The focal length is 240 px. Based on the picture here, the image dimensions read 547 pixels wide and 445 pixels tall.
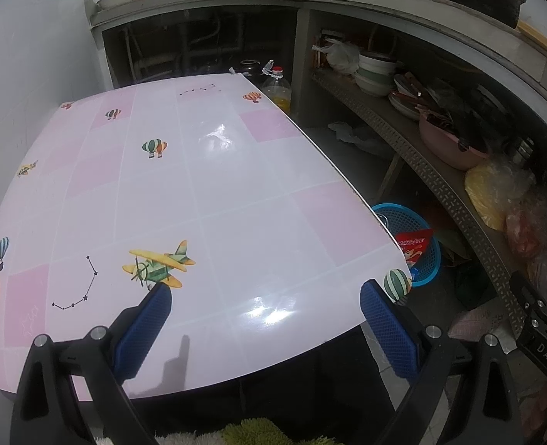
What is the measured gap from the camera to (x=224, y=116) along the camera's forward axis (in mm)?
353

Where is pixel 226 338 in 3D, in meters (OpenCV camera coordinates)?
(-0.034, 0.086, 0.158)

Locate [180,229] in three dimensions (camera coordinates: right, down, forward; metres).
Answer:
(-0.089, 0.007, 0.215)

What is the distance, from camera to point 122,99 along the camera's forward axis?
1.361 ft

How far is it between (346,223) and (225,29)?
144.8 cm

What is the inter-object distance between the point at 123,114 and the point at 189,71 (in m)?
1.155

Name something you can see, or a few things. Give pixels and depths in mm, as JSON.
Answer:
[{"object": "pink-and-white table", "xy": [196, 189], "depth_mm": 248}]

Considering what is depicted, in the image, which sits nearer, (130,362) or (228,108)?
(130,362)

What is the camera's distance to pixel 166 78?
1.282m

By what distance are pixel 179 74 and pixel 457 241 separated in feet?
5.664

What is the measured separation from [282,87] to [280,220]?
1.015 m

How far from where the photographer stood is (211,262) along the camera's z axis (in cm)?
19.7

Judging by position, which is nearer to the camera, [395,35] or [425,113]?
[425,113]

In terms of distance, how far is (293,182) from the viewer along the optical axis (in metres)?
0.263

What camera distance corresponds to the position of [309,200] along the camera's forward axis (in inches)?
9.79

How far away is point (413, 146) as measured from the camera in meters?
0.558

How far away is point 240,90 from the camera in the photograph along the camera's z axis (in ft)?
1.399

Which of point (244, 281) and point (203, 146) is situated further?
point (203, 146)
